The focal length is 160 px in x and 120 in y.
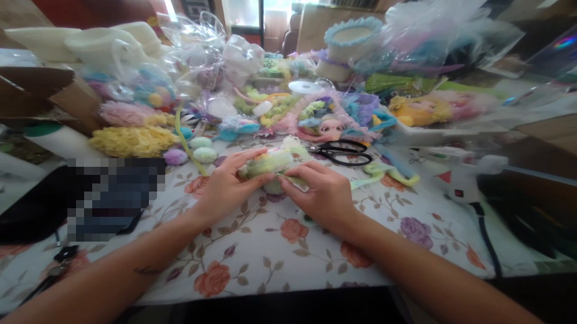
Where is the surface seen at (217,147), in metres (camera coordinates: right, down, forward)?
(-0.153, -0.042, 0.331)

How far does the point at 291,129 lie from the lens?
0.349 metres

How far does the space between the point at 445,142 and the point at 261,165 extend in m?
0.459

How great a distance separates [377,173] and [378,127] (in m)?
0.133

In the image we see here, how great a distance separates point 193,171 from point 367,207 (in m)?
0.311

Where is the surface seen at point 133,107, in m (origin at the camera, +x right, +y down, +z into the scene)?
(-0.270, -0.126, 0.257)

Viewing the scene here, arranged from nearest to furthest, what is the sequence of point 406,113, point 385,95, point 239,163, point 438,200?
point 239,163, point 438,200, point 406,113, point 385,95

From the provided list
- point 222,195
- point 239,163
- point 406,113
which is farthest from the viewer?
point 406,113

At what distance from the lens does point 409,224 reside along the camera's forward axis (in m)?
0.262

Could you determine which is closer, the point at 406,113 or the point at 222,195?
the point at 222,195

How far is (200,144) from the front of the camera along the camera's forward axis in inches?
11.86

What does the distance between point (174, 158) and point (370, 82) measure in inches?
21.38

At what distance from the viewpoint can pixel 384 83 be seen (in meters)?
0.431

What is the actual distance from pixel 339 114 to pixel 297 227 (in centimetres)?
31.2

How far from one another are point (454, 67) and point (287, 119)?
386mm

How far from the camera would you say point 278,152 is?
0.241 m

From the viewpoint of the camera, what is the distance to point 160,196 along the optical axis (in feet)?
0.771

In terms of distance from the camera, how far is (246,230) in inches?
8.64

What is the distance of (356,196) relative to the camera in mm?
280

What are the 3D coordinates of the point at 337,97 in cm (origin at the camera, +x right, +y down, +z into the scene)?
(11.3, -20.1, 37.5)

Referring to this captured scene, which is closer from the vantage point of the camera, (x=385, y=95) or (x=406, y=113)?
(x=406, y=113)

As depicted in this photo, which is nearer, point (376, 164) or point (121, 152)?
point (121, 152)

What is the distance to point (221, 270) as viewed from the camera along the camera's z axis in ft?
0.616
